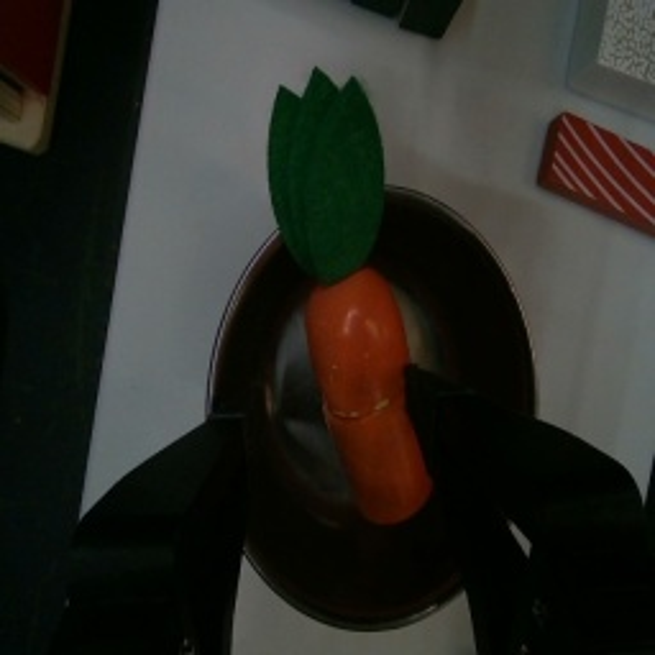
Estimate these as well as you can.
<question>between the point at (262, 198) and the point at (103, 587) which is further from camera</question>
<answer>point at (262, 198)</answer>
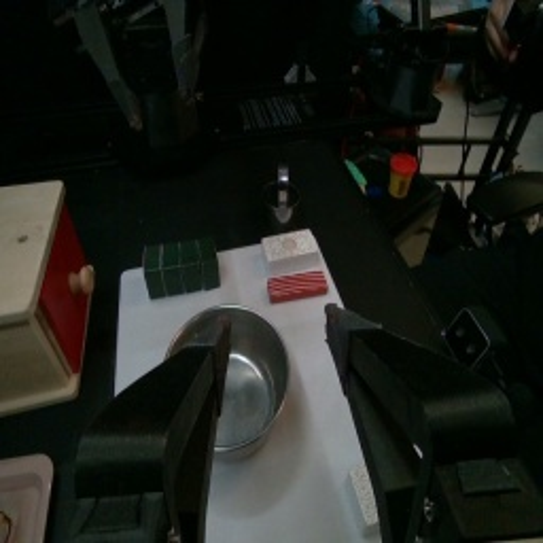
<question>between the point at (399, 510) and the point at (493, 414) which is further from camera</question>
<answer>point at (399, 510)</answer>
